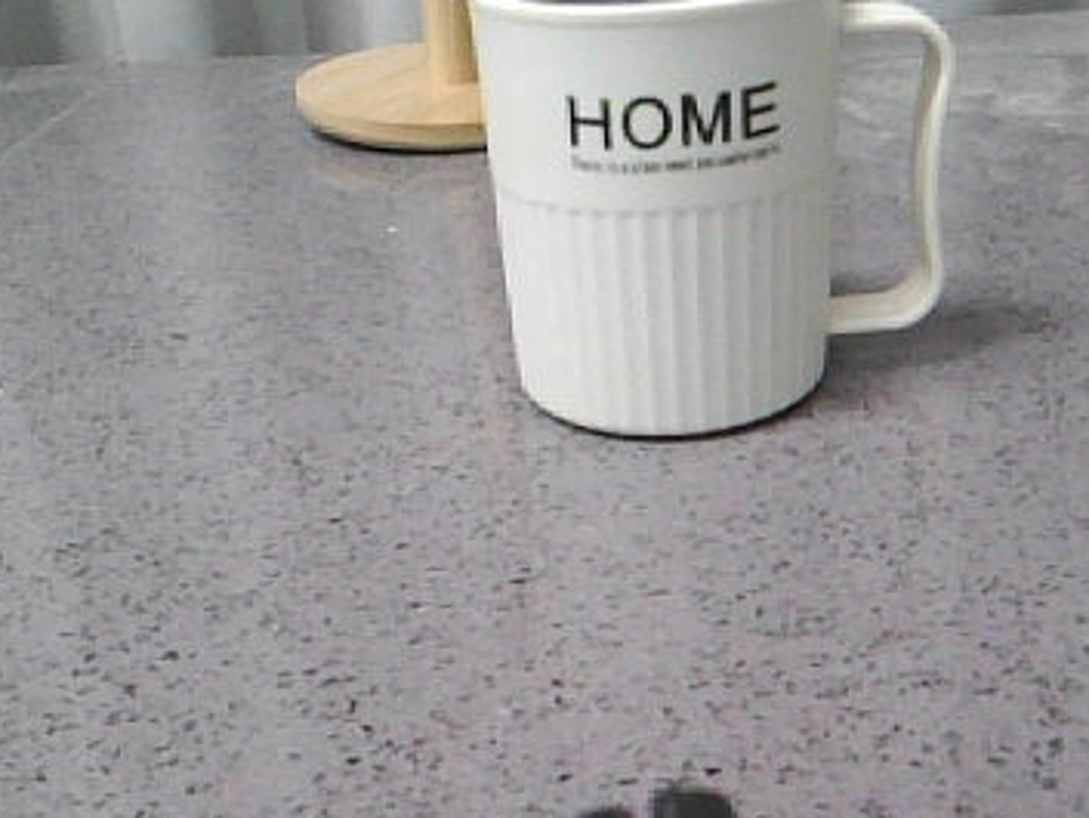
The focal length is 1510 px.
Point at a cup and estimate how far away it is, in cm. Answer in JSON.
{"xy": [658, 75], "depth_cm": 30.7}
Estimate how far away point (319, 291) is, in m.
0.45
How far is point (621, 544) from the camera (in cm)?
31.2
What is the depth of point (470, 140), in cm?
56.9
